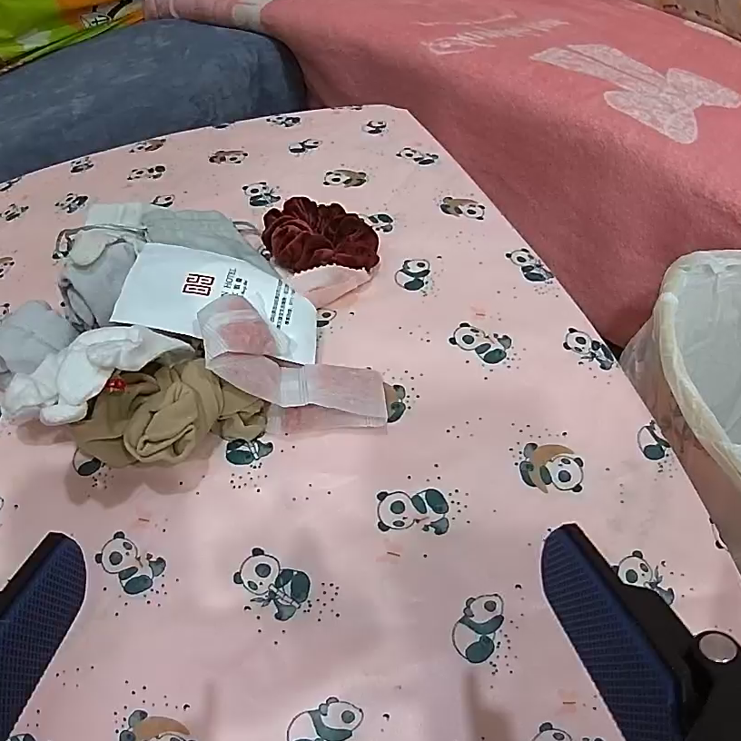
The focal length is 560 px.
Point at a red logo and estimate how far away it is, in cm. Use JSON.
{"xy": [197, 285], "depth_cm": 29.8}
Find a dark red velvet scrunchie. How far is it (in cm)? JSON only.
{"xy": [320, 232], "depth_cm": 36.4}
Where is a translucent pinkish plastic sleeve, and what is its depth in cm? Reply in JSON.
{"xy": [301, 378], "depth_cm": 28.2}
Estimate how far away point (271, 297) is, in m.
0.302
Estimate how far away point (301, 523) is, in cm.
25.4
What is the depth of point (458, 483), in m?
0.261
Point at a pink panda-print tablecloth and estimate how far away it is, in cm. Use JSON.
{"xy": [265, 686], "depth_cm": 20.5}
